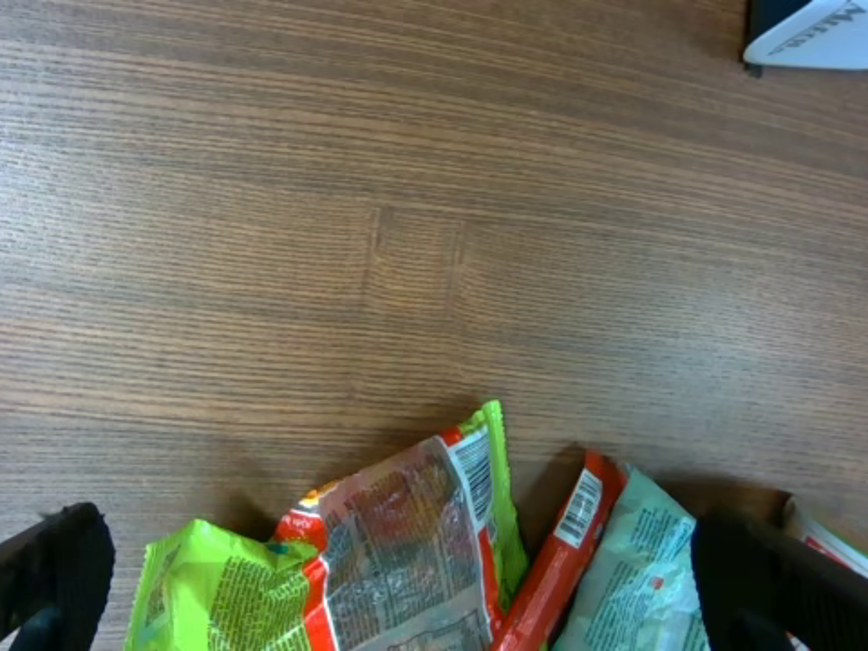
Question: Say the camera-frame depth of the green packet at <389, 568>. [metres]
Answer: 0.219 m

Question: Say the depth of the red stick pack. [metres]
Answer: 0.256 m

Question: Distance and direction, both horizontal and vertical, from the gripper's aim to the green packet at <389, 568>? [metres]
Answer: Left 0.005 m / down 0.105 m

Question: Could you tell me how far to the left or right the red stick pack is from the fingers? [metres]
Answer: Right 0.073 m

